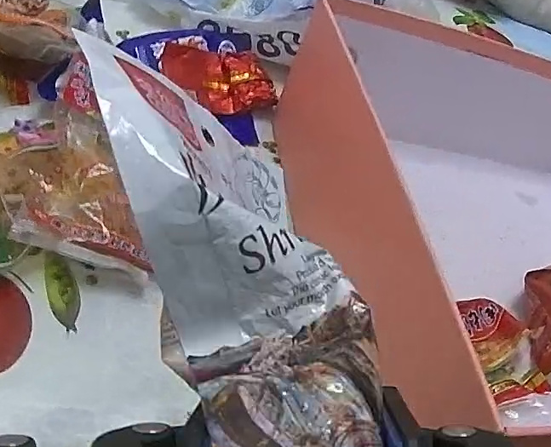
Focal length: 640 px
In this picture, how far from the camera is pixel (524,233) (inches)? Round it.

20 inches

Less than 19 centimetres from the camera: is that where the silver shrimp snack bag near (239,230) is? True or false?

true

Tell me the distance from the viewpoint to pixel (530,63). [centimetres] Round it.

50 centimetres

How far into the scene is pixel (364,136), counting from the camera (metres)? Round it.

0.34 metres

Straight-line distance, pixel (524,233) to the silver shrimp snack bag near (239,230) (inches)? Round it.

17 inches

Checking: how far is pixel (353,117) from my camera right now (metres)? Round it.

0.36 metres

